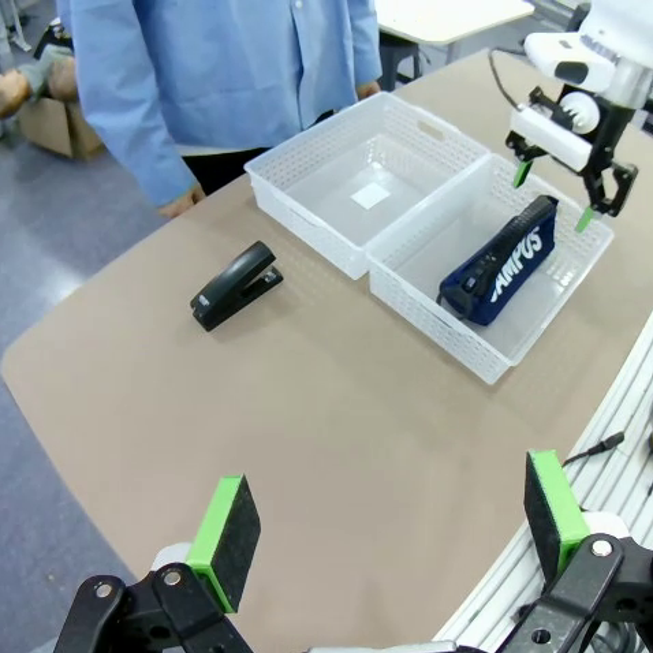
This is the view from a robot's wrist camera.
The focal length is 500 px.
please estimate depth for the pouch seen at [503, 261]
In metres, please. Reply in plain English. Looking through the camera, the pouch seen at [503, 261] is about 0.557 m away.
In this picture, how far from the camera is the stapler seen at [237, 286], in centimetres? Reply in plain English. Seen from the camera, the stapler seen at [237, 286] lies at a depth of 56.1 cm.
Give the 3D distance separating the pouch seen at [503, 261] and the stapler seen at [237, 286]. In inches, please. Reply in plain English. The pouch seen at [503, 261] and the stapler seen at [237, 286] are 12.2 in apart.
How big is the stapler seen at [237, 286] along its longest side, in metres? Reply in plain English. A ruler laid along the stapler seen at [237, 286] would read about 0.119 m.
